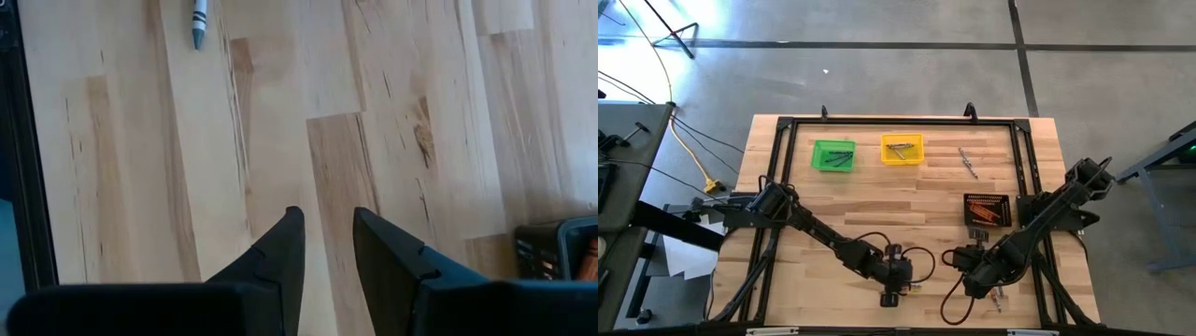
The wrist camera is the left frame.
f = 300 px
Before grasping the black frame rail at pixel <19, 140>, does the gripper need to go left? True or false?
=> True.
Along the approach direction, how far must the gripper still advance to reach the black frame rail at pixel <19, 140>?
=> 4.0 inches.
